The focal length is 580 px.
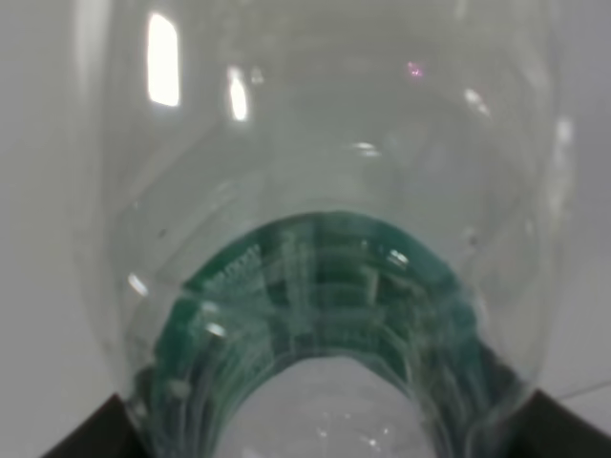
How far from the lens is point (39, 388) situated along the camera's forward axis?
0.306 metres

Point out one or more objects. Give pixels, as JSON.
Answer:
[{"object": "clear bottle", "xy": [315, 191]}]

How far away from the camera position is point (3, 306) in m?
0.298

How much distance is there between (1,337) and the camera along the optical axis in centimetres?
29.9

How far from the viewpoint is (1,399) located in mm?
301

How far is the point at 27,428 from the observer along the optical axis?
0.305m

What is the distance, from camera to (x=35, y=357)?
0.998 ft

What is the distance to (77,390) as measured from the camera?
0.309 meters

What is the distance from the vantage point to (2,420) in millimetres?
302
